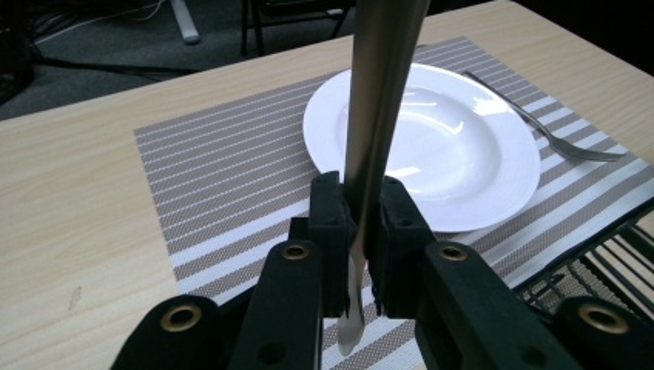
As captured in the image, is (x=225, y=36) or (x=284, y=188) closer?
(x=284, y=188)

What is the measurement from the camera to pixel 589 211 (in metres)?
0.30

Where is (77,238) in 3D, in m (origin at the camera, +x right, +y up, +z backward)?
(-0.192, -0.041, -0.256)

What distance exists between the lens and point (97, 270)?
241mm

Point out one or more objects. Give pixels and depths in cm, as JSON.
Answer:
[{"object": "knife", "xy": [378, 116], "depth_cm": 7.0}]

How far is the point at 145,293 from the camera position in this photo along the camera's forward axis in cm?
23.3

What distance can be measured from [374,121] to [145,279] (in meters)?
0.23

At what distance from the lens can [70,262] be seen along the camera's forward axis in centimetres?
24.4

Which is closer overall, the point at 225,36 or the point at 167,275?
the point at 167,275

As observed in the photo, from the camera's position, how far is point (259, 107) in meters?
0.36

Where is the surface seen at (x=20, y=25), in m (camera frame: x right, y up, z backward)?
(-1.163, 0.607, -1.266)

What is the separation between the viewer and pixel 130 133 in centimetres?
32.5

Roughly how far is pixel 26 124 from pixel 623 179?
0.59 metres

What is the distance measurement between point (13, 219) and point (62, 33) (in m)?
1.75

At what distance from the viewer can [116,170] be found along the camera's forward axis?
11.69 inches

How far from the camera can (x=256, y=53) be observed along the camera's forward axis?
1515 mm

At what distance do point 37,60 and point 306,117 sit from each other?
1.63 meters

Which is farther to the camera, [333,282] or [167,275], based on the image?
[167,275]
